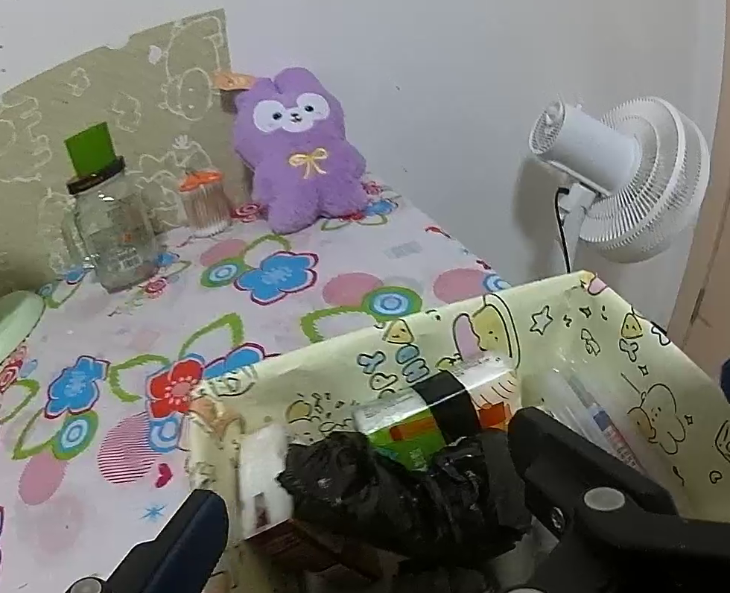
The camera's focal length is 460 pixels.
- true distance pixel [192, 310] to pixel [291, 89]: 0.307 m
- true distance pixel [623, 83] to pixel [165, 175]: 0.839 m
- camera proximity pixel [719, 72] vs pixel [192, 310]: pixel [192, 310]
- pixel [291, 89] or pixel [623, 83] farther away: pixel [623, 83]
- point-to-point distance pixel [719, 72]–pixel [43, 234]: 1.400 m
